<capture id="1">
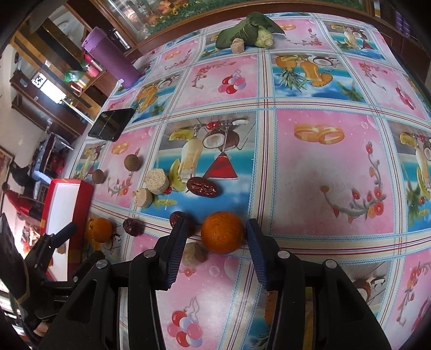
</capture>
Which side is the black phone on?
left

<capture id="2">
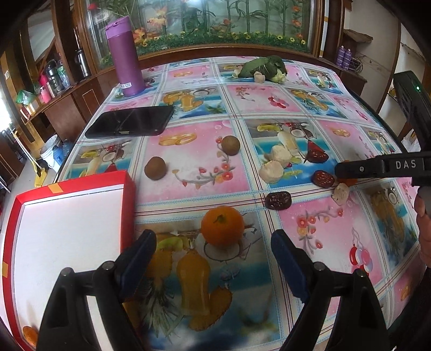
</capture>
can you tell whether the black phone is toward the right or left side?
left

